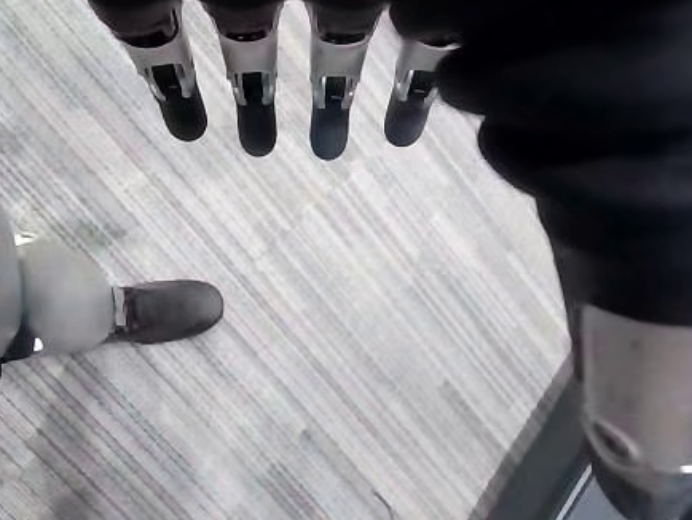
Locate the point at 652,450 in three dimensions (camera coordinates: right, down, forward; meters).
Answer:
(0.052, 0.032, 0.086)

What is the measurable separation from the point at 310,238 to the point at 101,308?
33.3 centimetres

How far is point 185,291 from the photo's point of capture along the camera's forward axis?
491 mm

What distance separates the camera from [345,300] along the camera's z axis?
0.63 meters

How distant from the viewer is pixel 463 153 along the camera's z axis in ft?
2.53

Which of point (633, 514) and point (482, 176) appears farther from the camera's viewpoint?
point (482, 176)

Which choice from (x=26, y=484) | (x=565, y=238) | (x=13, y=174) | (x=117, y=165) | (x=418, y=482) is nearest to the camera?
(x=565, y=238)

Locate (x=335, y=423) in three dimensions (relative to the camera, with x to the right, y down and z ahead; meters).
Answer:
(-0.014, 0.202, 0.598)

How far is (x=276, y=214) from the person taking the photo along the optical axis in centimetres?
60.9

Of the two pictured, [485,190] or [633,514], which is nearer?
[633,514]

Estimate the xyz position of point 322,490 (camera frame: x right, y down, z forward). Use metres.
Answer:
(-0.028, 0.274, 0.575)

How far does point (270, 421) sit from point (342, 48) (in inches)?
19.70

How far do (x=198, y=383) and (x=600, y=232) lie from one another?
523 mm

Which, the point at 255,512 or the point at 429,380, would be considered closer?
the point at 255,512

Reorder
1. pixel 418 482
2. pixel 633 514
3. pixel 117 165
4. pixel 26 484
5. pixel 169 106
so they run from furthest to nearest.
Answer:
pixel 418 482 → pixel 117 165 → pixel 26 484 → pixel 169 106 → pixel 633 514

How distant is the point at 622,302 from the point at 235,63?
0.12m

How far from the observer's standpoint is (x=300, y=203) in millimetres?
626

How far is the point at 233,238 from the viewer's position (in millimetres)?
577

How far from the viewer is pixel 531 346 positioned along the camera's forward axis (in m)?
0.77

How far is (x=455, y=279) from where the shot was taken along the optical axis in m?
0.72

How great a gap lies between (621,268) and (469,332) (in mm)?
670

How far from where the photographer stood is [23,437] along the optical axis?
1.473ft

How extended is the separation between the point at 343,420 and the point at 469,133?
1.575 ft
